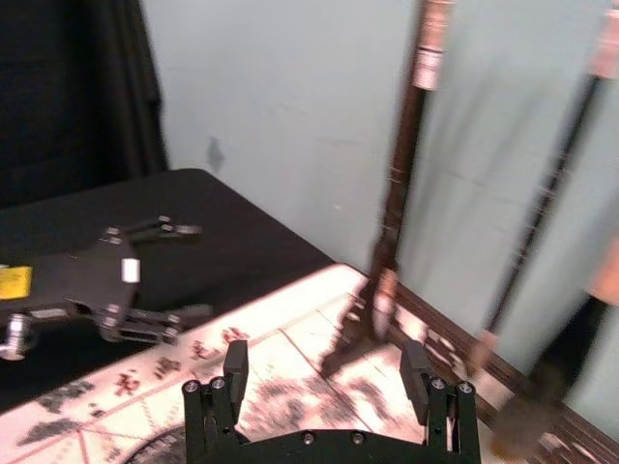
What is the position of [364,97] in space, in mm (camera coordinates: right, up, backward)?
(66, 158, -443)

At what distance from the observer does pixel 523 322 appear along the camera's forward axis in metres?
0.356

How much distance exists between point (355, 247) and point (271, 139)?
0.778ft

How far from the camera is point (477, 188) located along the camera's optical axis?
0.356m

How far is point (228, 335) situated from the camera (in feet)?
1.328

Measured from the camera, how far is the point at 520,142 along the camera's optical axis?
0.315 m

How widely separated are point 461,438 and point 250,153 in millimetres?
629

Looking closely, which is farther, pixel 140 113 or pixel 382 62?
pixel 140 113

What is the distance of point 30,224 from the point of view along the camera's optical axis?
0.559 meters

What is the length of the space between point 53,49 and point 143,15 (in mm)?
209

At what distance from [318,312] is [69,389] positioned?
25.0 cm

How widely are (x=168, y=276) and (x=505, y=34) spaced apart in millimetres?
438

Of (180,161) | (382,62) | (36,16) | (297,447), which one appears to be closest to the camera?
(297,447)

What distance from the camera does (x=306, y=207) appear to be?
1.933 ft

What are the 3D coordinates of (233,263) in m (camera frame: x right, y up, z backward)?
(-0.096, -0.041, -0.498)

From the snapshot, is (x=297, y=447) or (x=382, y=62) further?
(x=382, y=62)

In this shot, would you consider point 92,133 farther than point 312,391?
Yes

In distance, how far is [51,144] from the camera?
0.804 meters

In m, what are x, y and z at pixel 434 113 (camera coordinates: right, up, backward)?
(0.126, 0.117, -0.374)

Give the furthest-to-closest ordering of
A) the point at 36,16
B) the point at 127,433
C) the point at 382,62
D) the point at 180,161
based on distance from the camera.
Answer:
the point at 180,161, the point at 36,16, the point at 382,62, the point at 127,433

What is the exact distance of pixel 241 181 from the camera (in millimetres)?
744

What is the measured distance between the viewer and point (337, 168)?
1.679ft

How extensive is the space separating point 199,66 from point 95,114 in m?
0.275
